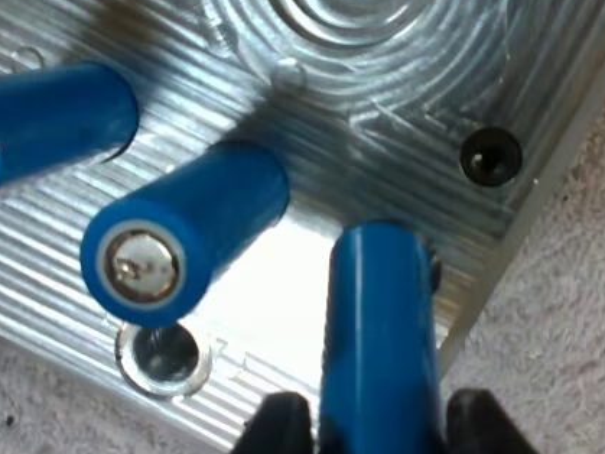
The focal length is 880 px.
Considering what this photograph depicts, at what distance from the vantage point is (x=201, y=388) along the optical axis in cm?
17.3

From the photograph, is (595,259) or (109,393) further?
(595,259)

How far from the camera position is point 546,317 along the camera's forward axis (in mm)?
215

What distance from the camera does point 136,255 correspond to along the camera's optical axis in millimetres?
117

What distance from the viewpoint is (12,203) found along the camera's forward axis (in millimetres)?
171

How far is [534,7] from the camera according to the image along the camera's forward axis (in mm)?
143

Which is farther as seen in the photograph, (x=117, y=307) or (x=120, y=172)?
(x=120, y=172)

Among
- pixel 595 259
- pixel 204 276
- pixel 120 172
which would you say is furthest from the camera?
pixel 595 259

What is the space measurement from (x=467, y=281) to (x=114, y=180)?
0.068m

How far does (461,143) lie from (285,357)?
2.07 inches

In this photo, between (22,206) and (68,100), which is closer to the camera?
(68,100)

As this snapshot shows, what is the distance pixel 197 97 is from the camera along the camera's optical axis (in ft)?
0.516

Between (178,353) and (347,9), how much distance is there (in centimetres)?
7.3

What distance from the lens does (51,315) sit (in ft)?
0.577

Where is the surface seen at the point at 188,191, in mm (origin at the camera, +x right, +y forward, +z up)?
(-16, 125, 5)

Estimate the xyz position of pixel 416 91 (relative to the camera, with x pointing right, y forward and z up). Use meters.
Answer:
(0.020, 0.150, 0.023)

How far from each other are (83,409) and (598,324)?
5.51 inches

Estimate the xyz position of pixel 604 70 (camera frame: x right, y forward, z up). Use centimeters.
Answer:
(5.0, 14.4, 2.6)

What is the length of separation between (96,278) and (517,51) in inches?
3.05

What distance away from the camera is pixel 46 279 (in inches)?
6.84

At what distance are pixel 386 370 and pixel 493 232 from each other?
4.6 cm

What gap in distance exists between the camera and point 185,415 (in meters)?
0.176

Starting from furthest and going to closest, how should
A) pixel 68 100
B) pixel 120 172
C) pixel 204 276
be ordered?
pixel 120 172, pixel 68 100, pixel 204 276
